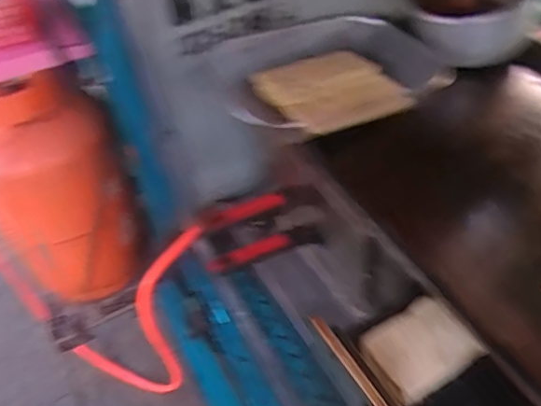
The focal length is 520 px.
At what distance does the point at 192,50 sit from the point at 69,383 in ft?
3.46

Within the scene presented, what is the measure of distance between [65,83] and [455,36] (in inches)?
26.37

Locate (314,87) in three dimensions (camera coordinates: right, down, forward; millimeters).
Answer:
(75, -197, 892)

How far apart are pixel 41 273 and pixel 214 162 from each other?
1.814 feet

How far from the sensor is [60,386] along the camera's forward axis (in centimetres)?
147.9

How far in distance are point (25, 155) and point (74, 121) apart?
0.11 metres

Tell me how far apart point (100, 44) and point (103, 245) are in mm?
485

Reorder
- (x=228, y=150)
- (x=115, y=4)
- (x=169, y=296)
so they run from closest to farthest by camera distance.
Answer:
(x=115, y=4)
(x=228, y=150)
(x=169, y=296)

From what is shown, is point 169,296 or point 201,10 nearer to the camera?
point 201,10

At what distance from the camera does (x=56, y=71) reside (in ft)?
2.94

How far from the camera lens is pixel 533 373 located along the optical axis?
1.816ft

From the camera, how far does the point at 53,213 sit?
1087 mm

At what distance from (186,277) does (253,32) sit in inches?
19.98

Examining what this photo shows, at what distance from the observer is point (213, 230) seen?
1.09m

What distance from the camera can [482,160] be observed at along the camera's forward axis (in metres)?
0.85

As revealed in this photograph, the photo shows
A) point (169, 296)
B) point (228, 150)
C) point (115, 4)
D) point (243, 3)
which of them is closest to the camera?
point (115, 4)

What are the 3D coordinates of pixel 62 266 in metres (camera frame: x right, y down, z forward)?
(-0.480, 0.147, 1.213)

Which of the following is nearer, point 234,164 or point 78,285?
point 234,164

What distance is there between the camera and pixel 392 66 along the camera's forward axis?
3.056ft

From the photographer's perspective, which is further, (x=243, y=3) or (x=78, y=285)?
(x=78, y=285)

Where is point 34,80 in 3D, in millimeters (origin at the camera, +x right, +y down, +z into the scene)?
(-412, -213, 914)

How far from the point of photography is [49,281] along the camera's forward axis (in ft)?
4.13

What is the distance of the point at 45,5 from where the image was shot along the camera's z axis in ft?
2.66
